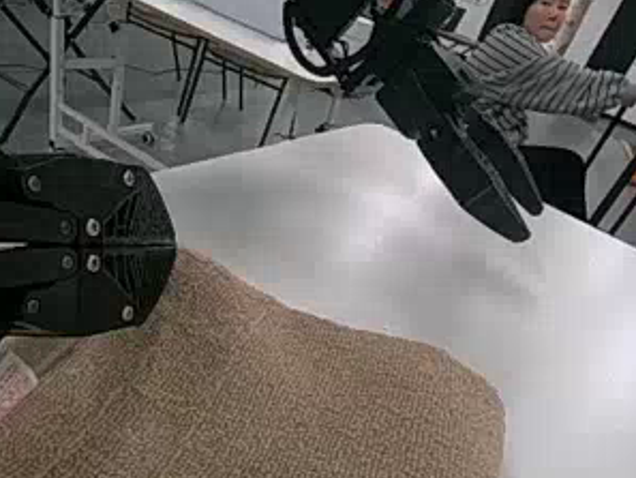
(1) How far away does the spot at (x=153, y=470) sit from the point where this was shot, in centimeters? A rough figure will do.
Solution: 19
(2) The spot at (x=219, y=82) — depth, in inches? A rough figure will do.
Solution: 138
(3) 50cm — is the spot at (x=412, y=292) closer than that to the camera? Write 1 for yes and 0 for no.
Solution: 1
